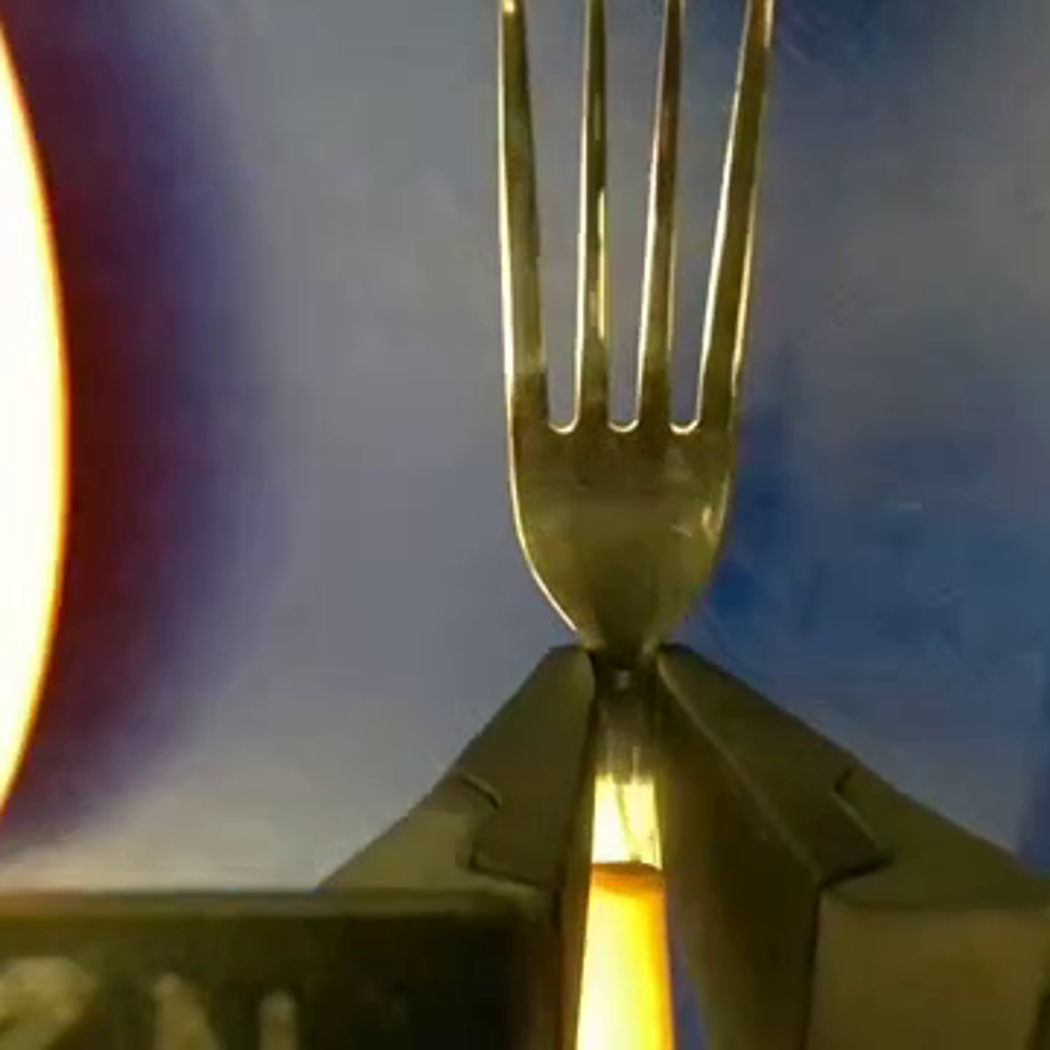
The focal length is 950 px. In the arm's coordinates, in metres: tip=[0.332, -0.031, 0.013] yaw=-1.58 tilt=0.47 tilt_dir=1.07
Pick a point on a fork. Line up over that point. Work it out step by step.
Fork: at (616, 482)
Going straight down, the gripper lands at: (695, 641)
Error right in the picture: about 0.000 m
Error up in the picture: about 0.025 m
Picture right, in the arm's axes = (cos(yaw), sin(yaw)) = (cos(-1.58), sin(-1.58)) = (-0.009, -1.000)
Picture up, in the arm's axes = (-sin(yaw), cos(yaw)) = (1.000, -0.009)
Move = error right * picture right + error up * picture up = 0.000 * (-0.009, -1.000) + 0.025 * (1.000, -0.009) = (0.025, 0.000) m
Target = tip + move = (0.332, -0.031) + (0.025, 0.000) = (0.357, -0.031) m
Length of the move = sqrt(0.025^2 + 0.000^2) = 0.025 m
Lined up before moving (within 0.02 m)? 0.025 >= 0.02, so no
